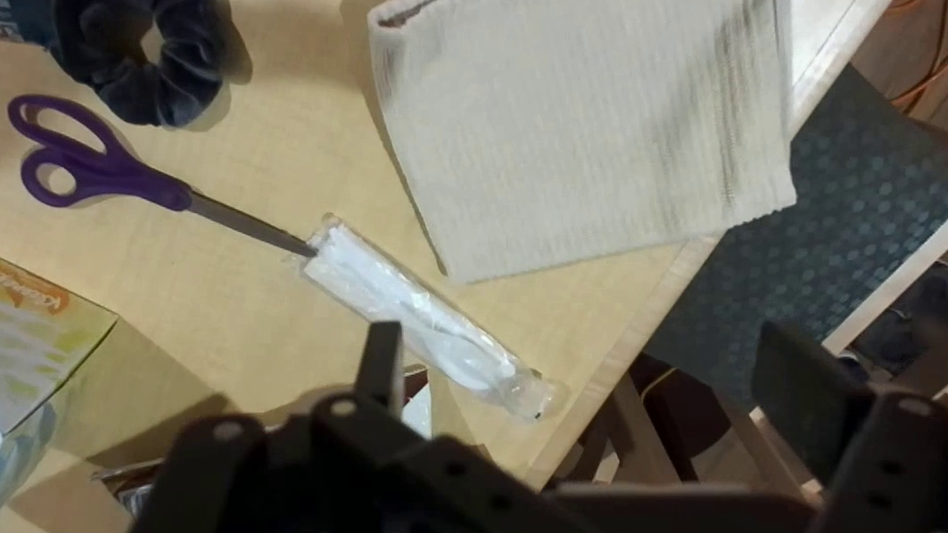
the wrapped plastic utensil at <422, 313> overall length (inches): 8.3
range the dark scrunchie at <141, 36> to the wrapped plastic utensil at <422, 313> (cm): 23.9
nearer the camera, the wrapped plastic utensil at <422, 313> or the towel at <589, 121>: towel
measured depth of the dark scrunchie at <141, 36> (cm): 38.1
